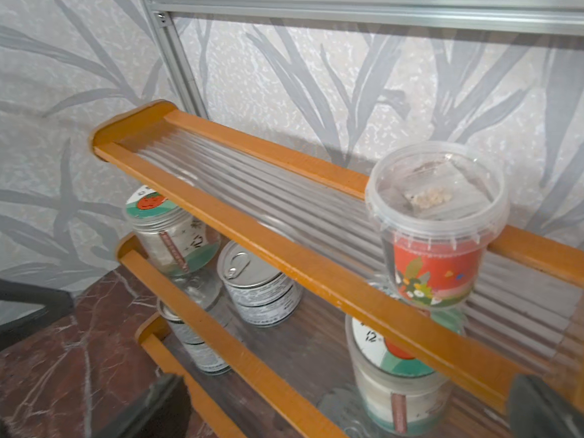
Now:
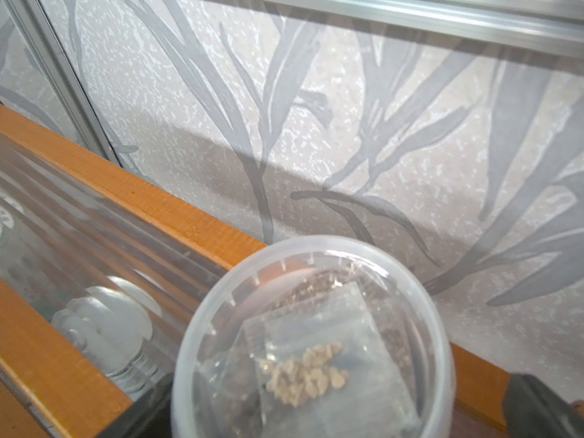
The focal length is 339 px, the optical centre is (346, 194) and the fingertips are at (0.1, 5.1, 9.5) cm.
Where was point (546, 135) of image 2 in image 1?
out of view
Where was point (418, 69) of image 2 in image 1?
[482, 63]
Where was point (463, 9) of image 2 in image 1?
[519, 11]
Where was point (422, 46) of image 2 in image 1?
[485, 44]
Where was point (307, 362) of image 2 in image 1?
[430, 193]
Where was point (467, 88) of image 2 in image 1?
[524, 73]
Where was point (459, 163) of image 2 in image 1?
[520, 137]
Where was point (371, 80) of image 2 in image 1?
[443, 76]
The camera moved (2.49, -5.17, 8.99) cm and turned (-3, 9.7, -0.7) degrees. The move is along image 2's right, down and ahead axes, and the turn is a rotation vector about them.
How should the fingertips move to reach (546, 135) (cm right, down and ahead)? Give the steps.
In image 1: out of view, so can't triangulate
Depth by eye ≈ 26.7 cm
Right of the camera ≈ 15.8 cm
Down from the camera ≈ -4.4 cm
From the fingertips = (right, down, depth) - fingertips = (15.8, -4.4, 26.7) - (0.1, 5.1, 9.5) = (15.7, -9.5, 17.2) cm
Is that point where the fingertips would close? no
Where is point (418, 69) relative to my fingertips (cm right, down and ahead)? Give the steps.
In image 1: (482, 63)
Lens distortion: small, but non-square pixels can throw off triangulation
Depth by eye ≈ 29.0 cm
Right of the camera ≈ 6.2 cm
Down from the camera ≈ -10.0 cm
From the fingertips = (right, down, depth) - fingertips = (6.2, -10.0, 29.0) - (0.1, 5.1, 9.5) = (6.1, -15.1, 19.5) cm
Is that point where the fingertips would close? no
